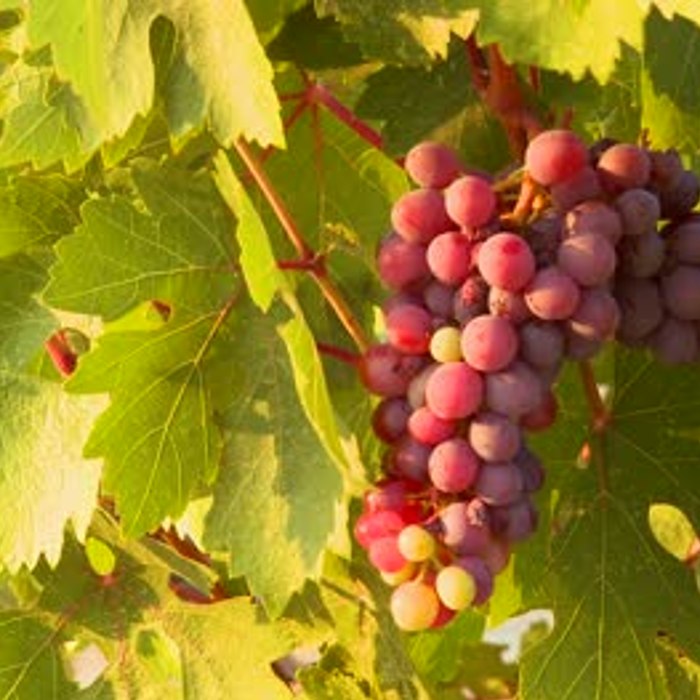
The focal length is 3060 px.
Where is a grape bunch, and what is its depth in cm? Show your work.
Position in the image: (520, 339)
Opposite edges: (376, 568), (637, 147)
Span in pixels = √((637 - 376)² + (568 - 147)²) = 495 px
Actual span ≈ 15.3 cm
Depth = focal length × actual span / span in pixels = 3060 × 15.3 / 495 = 94.6 cm
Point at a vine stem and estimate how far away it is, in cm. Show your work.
Position in the image: (304, 248)
Opposite edges: (238, 139), (365, 350)
Span in pixels = √((365 - 238)² + (350 - 139)²) = 246 px
Actual span ≈ 8.0 cm
Depth = focal length × actual span / span in pixels = 3060 × 8.0 / 246 = 99.5 cm
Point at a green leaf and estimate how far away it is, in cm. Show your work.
Position in the image: (272, 472)
Opposite edges: (264, 318), (278, 613)
Span in pixels = √((278 - 264)² + (613 - 318)²) = 295 px
Actual span ≈ 9.5 cm
Depth = focal length × actual span / span in pixels = 3060 × 9.5 / 295 = 98.5 cm
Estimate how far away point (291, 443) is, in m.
0.986
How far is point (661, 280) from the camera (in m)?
0.956
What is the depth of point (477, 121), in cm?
101.3
